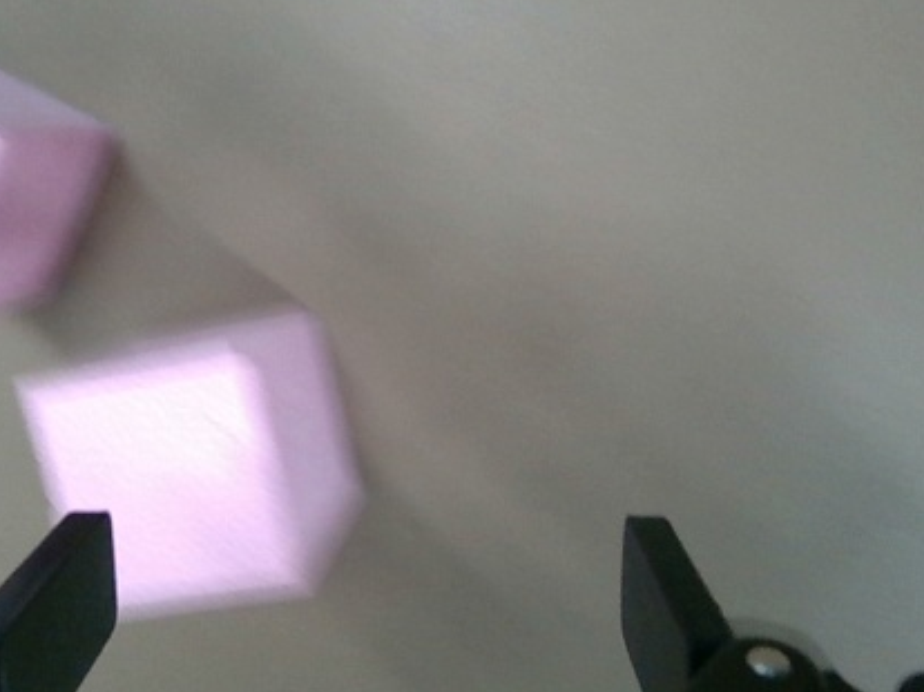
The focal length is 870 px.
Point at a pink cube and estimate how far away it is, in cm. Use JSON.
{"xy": [204, 438], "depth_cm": 21.5}
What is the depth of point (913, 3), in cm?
23.8
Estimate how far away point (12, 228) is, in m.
0.238
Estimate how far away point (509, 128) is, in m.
0.257
